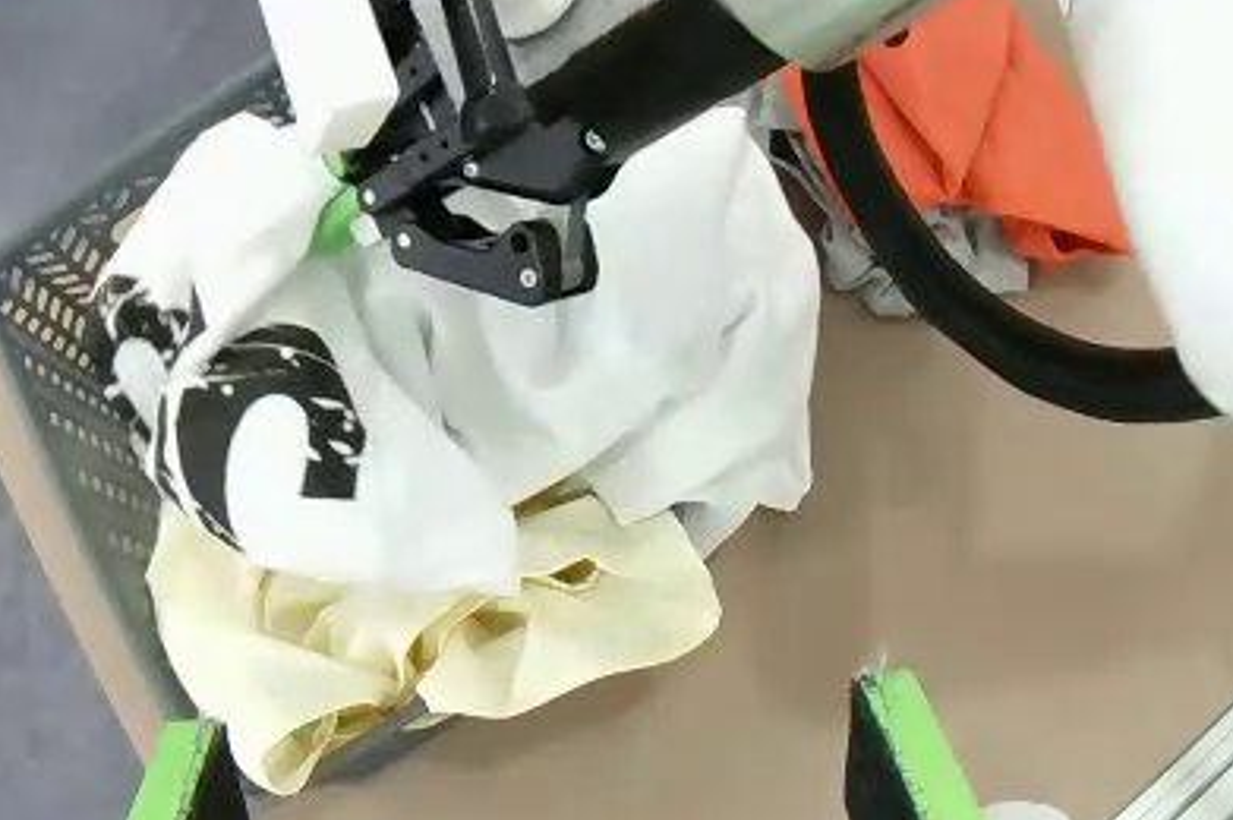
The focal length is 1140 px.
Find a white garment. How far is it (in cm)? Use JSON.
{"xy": [354, 414], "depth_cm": 36.1}
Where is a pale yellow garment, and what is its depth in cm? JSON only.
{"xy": [298, 660], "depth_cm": 41.5}
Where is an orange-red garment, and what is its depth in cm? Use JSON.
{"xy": [979, 121], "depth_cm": 52.0}
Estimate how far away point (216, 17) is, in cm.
185.9
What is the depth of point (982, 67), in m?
0.530
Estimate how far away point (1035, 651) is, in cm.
50.2
